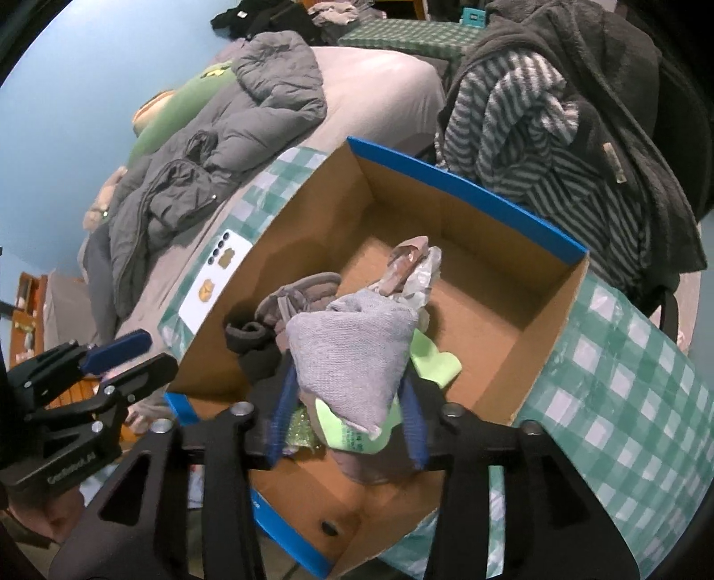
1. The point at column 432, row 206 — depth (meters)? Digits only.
0.234
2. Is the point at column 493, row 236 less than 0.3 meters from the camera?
yes
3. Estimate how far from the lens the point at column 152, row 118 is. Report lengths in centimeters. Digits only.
102.0
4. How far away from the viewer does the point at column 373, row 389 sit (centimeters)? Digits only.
10.2
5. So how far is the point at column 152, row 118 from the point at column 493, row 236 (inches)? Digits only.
67.1
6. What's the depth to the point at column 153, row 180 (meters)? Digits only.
0.719
